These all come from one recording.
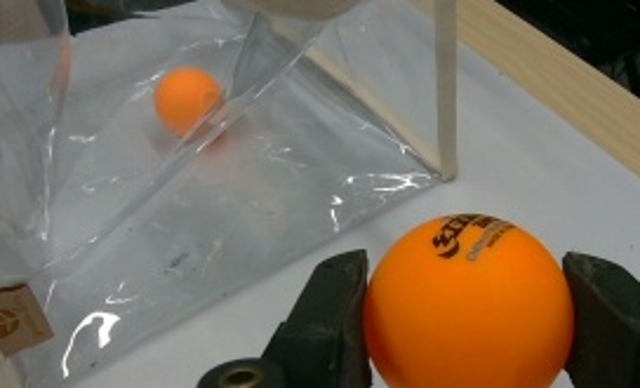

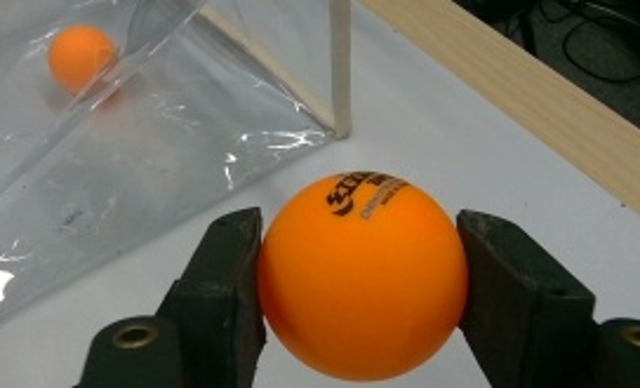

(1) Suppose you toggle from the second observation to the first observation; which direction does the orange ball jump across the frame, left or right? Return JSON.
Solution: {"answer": "right"}
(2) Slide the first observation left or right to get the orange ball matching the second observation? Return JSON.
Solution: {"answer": "left"}
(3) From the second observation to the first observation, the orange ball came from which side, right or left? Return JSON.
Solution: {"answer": "left"}
